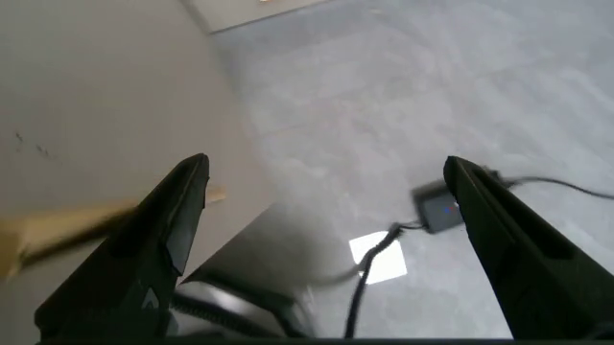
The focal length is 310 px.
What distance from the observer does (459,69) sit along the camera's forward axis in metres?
0.772

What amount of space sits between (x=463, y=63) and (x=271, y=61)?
0.478 m

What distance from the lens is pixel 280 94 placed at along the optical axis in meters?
0.779

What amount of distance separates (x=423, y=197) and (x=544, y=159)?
1.041ft

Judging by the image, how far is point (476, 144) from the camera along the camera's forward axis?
0.766 m

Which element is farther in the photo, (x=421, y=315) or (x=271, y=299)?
(x=421, y=315)

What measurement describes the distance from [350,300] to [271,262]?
21.9 centimetres

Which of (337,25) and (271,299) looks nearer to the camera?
(271,299)

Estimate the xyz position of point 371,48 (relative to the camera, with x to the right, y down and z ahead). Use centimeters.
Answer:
(16.6, -30.4, 77.7)

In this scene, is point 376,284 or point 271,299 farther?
point 376,284

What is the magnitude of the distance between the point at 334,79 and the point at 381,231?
1.297 feet

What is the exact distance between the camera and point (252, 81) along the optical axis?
2.556ft

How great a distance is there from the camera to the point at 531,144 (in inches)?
30.11

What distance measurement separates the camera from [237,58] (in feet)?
2.555

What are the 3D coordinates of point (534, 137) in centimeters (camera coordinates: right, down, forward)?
(56.6, -8.1, 76.5)

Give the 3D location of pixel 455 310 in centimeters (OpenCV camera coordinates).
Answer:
(37.4, 35.1, 77.3)

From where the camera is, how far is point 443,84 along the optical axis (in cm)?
77.2

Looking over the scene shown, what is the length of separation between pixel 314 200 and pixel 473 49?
54.6 cm

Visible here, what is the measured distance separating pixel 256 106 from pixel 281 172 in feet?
0.569

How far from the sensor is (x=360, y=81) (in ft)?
2.546

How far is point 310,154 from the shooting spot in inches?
30.56
